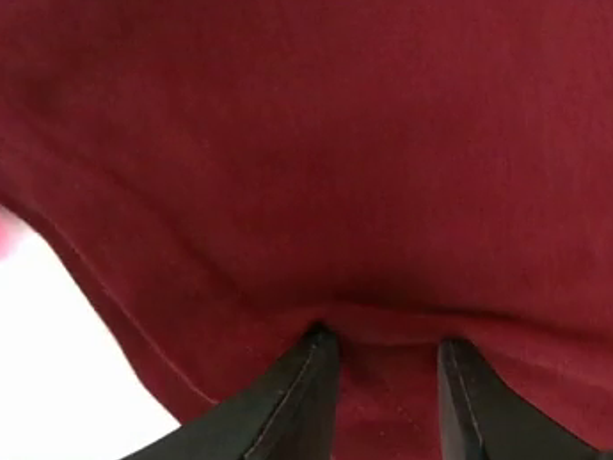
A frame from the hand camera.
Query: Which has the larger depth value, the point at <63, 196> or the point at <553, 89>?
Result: the point at <63, 196>
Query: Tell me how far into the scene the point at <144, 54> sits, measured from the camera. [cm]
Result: 13.3 cm
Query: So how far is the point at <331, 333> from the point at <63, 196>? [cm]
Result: 6.1 cm
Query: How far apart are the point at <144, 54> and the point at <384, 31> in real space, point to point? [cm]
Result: 4.4 cm
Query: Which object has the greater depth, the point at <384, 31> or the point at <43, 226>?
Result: the point at <43, 226>
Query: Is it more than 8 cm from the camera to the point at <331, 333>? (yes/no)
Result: yes
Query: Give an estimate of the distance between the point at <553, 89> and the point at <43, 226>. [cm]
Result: 10.5 cm
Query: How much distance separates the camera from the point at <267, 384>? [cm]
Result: 11.1 cm
